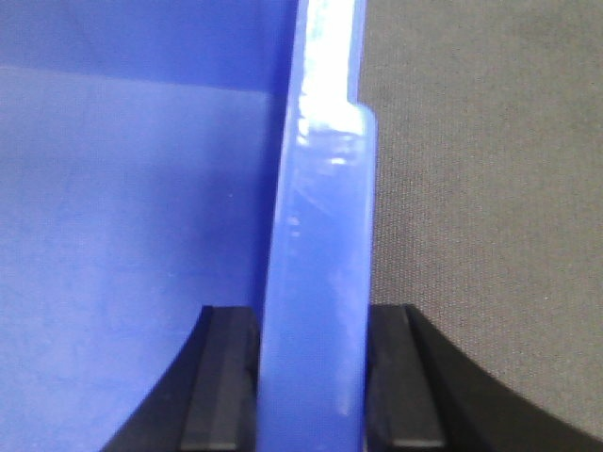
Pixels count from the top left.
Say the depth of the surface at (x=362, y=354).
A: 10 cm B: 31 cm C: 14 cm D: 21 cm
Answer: A
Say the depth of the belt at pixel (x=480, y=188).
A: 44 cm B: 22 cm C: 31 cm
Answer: C
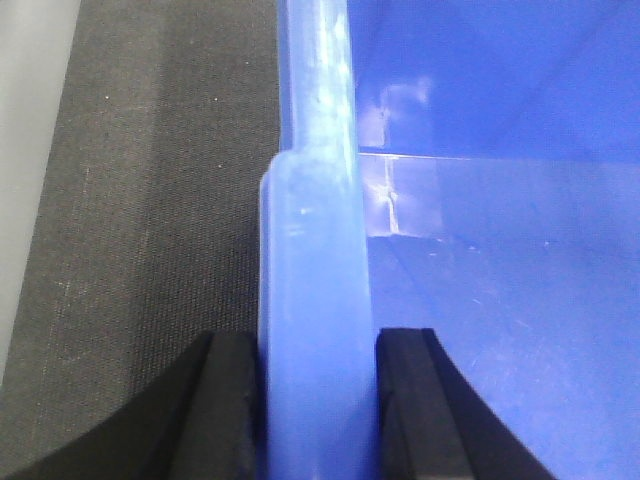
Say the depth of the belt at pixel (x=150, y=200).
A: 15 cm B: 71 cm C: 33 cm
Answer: C
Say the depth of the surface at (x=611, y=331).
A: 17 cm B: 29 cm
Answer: B
